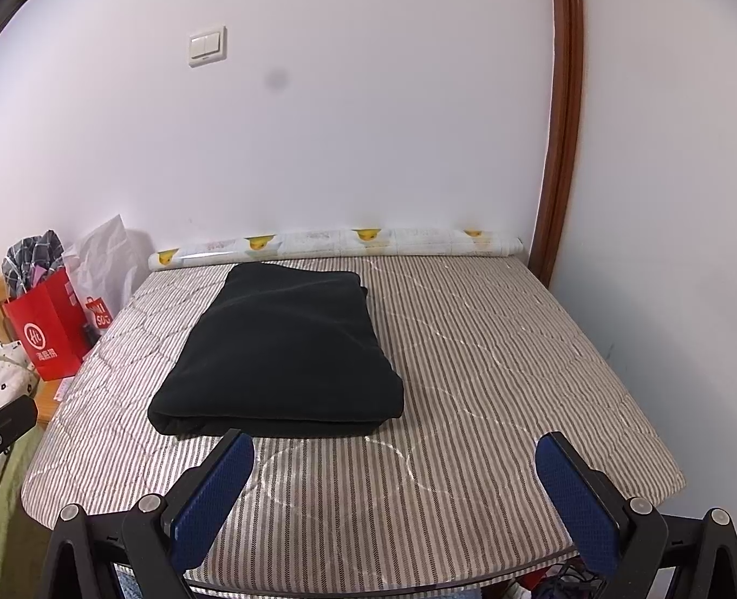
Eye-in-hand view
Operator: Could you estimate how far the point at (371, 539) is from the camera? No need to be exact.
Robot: 24 cm
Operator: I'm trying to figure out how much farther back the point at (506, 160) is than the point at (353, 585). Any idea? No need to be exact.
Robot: 54 cm
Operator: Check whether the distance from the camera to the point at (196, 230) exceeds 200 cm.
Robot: no
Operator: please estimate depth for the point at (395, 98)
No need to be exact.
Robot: 65 cm
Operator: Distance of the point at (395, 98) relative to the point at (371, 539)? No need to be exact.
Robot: 78 cm
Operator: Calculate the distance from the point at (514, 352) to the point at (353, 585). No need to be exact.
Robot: 39 cm
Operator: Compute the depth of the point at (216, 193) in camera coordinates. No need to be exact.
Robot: 70 cm
